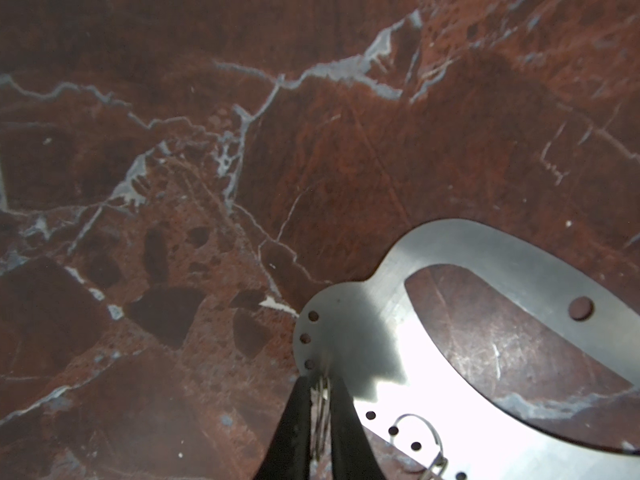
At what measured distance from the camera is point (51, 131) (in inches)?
3.78

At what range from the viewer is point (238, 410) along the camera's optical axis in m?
0.11

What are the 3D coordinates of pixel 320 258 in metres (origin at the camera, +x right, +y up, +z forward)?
(0.000, -0.006, 0.095)

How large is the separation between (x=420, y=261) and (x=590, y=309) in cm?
5.8

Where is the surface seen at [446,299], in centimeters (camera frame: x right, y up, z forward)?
(4.4, -1.9, 9.3)

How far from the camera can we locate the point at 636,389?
0.302ft

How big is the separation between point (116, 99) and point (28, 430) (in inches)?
5.46

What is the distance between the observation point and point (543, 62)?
0.08 m

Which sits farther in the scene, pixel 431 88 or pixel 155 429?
pixel 155 429

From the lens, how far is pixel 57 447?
11.8 centimetres

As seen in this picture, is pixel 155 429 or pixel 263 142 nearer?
pixel 263 142

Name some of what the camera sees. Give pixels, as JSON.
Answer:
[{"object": "keyring", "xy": [352, 316]}]

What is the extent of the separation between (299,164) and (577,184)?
0.09m

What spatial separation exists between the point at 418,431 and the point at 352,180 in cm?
9.0

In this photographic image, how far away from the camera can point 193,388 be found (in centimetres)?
10.7

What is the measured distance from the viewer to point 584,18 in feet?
0.25

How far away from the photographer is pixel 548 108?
81 millimetres
